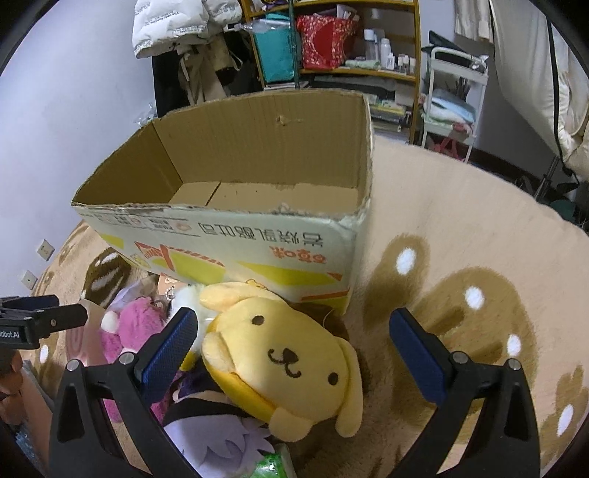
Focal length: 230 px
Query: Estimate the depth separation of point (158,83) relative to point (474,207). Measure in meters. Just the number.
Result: 0.505
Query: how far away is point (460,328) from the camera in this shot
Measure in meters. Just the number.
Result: 0.136
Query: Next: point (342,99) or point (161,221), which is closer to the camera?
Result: point (161,221)
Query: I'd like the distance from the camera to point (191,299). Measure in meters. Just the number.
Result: 0.145
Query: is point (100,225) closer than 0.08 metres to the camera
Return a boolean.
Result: false
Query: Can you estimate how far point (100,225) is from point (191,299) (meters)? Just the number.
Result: 0.105
